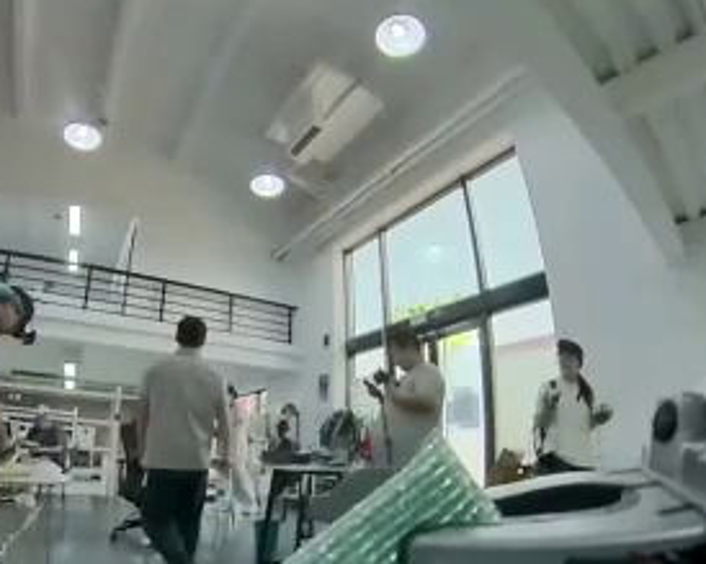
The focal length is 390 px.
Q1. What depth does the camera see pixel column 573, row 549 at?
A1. 9.9 centimetres

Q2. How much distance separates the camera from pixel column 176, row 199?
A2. 618.9 centimetres

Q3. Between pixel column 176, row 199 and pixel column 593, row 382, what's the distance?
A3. 620.9 centimetres

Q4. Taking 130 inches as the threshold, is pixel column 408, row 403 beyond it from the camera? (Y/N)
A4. N

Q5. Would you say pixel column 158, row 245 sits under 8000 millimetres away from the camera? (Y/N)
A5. Y

